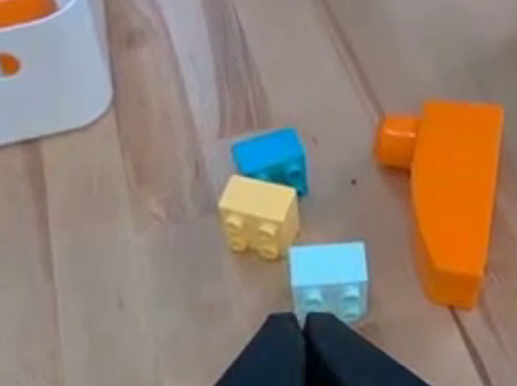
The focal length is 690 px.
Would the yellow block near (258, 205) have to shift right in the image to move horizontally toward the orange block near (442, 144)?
yes
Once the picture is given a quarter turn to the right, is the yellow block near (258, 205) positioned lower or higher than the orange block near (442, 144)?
higher
